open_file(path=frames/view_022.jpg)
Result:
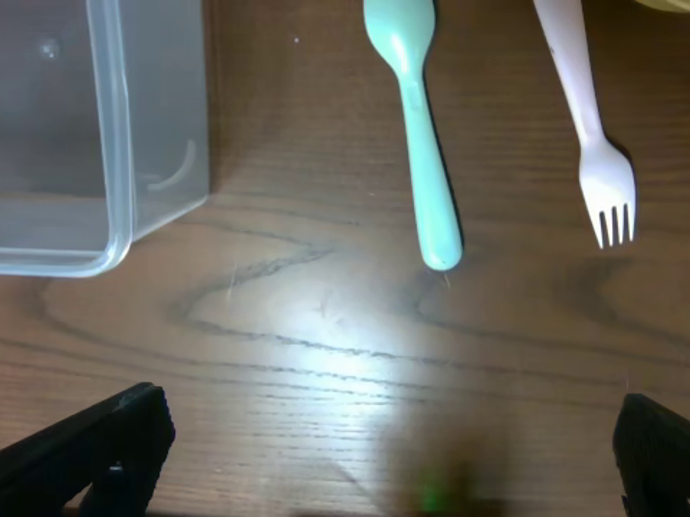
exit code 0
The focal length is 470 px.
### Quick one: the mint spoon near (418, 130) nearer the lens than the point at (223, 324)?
Yes.

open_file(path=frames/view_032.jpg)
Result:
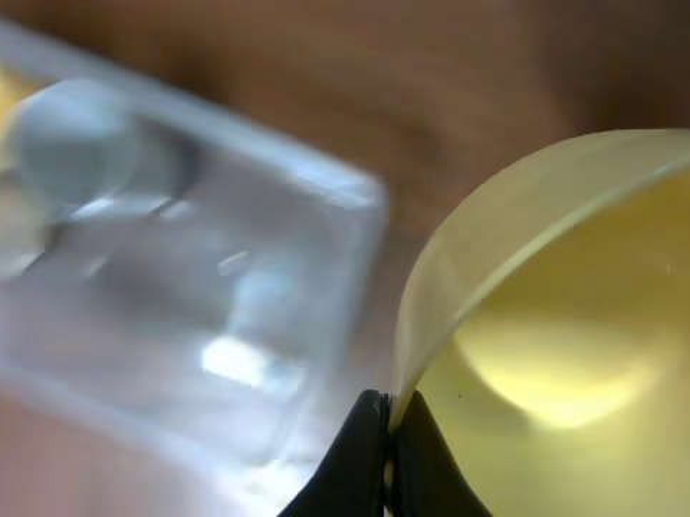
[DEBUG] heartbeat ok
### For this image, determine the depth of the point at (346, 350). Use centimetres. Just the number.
36.0

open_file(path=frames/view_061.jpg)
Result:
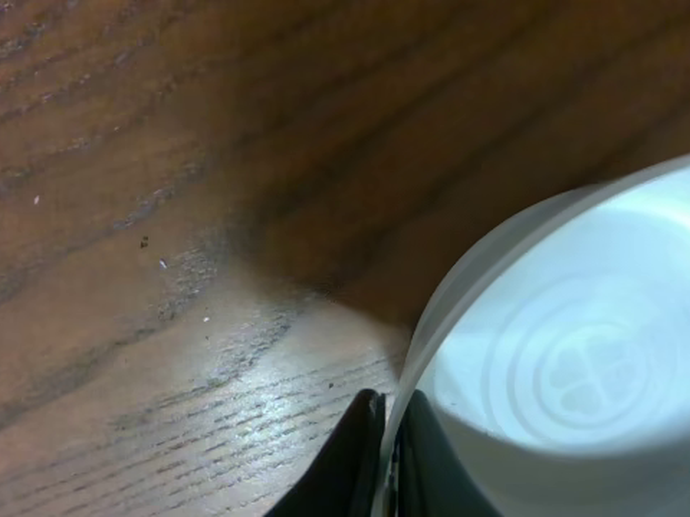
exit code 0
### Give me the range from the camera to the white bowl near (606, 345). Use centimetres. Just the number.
11.4

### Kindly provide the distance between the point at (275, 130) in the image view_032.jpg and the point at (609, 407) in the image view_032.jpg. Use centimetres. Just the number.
29.2

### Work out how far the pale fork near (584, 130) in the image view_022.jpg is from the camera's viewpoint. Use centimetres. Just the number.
22.2

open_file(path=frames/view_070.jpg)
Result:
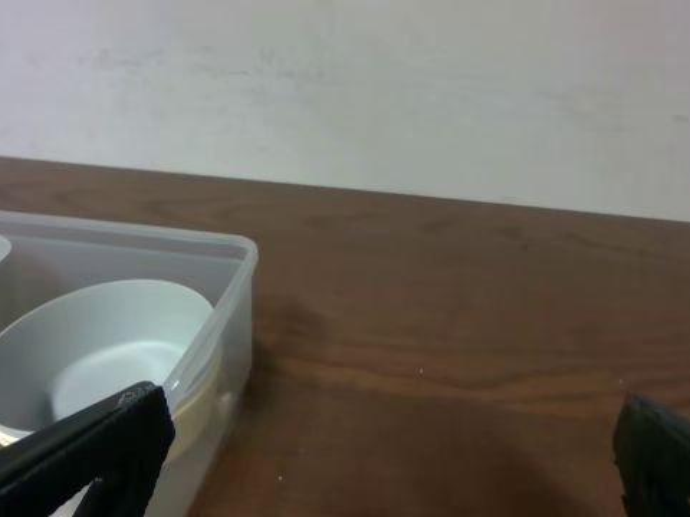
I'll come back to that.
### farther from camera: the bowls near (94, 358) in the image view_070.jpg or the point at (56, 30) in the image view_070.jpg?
point at (56, 30) in the image view_070.jpg

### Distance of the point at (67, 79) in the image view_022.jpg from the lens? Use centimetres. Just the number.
26.2

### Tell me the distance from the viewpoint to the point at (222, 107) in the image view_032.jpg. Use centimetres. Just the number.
36.0

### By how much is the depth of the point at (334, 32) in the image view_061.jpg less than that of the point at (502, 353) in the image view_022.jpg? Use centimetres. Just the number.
16.6

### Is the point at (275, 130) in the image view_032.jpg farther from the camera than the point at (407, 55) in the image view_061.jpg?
Yes.

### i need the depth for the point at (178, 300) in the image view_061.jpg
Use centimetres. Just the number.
11.7

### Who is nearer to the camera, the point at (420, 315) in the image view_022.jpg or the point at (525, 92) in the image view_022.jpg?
point at (525, 92) in the image view_022.jpg

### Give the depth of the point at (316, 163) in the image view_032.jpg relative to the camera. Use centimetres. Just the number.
35.3

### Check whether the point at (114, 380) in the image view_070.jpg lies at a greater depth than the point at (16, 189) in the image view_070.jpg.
No.

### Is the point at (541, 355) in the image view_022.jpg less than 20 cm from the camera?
No.

